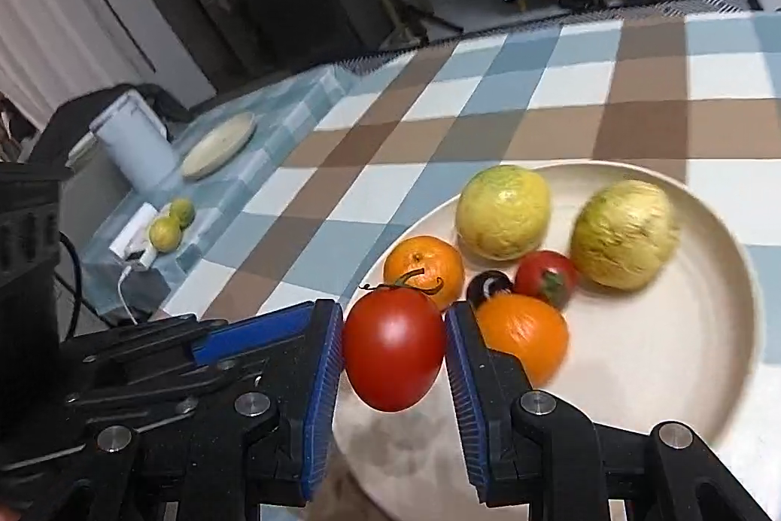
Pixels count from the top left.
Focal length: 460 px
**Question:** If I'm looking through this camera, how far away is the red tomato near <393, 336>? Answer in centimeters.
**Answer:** Depth: 11.2 cm.

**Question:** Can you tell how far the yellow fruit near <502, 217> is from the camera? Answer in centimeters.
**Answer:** About 22.0 cm.

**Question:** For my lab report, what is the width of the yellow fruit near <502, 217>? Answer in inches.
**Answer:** My estimate is 1.9 in.

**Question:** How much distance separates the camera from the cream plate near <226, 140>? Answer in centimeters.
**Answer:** The camera is 91.6 cm from the cream plate near <226, 140>.

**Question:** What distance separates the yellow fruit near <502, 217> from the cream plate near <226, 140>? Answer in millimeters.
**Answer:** I get 814 mm.

